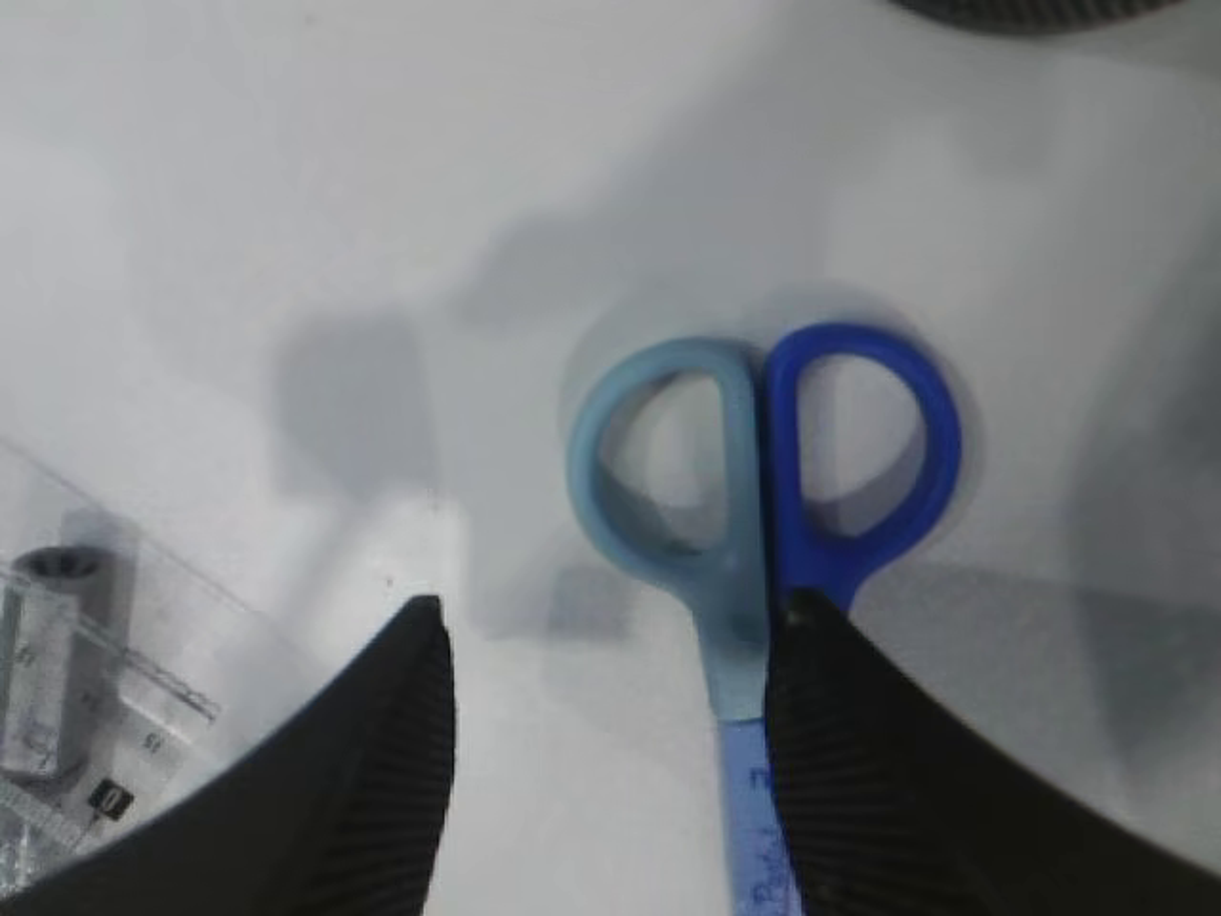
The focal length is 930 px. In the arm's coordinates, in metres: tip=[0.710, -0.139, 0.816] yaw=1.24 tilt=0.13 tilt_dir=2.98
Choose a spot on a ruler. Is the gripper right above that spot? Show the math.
Ruler: pixel (86, 735)
Where the gripper would land: (605, 570)
Offset right in the image ≈ -0.072 m
Offset up in the image ≈ -0.021 m
Image right, in the arm's axes = (cos(yaw), sin(yaw)) = (cos(1.24), sin(1.24)) = (0.325, 0.946)
Image up, in the arm's axes = (-sin(yaw), cos(yaw)) = (-0.946, 0.325)
Move = offset right × image right + offset up × image up = -0.072 × (0.325, 0.946) + (-0.021) × (-0.946, 0.325) = (-0.004, -0.075) m
Target = tip + move = (0.710, -0.139) + (-0.004, -0.075) = (0.706, -0.214) m
Distance to move = √((-0.004)² + (-0.075)²) = 0.075 m
Lined up (within 0.02 m)? 0.075 ≥ 0.02, so no
